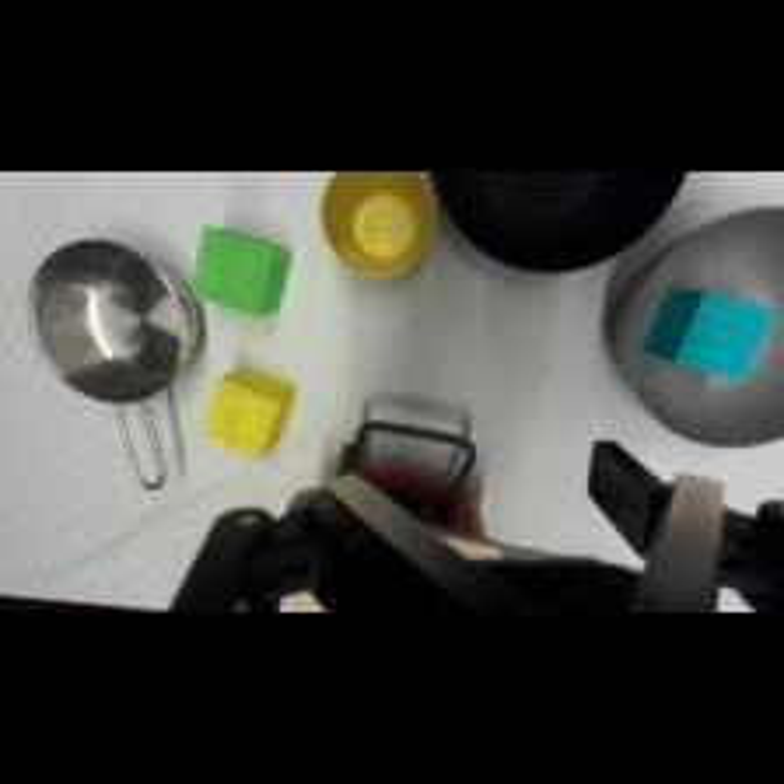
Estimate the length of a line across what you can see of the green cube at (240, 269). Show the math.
Actual span ~ 5.8 cm
Endpoints: (231, 306), (249, 235)
Span in the image = sqrt((249 - 231)**2 + (306 - 235)**2) = 73 px
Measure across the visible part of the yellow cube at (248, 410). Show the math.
Actual span ~ 5.9 cm
Endpoints: (216, 398), (281, 424)
Span in the image = sqrt((281 - 216)**2 + (424 - 398)**2) = 70 px
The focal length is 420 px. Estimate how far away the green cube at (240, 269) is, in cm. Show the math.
Depth = focal length * actual span / span in the image = 420 * 5.8 / 73 = 33.4 cm
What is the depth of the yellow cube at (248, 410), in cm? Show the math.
Depth = focal length * actual span / span in the image = 420 * 5.9 / 70 = 35.4 cm
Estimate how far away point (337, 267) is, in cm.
38.1
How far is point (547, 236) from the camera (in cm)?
36.0
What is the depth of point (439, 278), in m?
0.38
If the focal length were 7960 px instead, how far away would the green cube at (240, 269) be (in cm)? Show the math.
Depth = focal length * actual span / span in the image = 7960 * 5.8 / 73 = 632.4 cm
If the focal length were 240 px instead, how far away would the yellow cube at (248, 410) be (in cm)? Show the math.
Depth = focal length * actual span / span in the image = 240 * 5.9 / 70 = 20.2 cm
